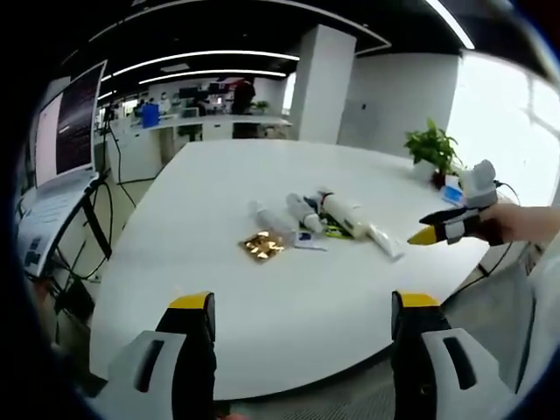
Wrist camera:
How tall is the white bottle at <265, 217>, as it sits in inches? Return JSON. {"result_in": 1.1}
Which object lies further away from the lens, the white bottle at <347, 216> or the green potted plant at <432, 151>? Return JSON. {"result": "green potted plant"}
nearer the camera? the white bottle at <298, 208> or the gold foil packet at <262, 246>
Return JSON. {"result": "gold foil packet"}
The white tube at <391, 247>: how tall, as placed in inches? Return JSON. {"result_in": 0.9}
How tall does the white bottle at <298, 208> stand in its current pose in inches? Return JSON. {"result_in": 1.4}
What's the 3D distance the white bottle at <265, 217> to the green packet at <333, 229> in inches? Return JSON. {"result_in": 5.7}
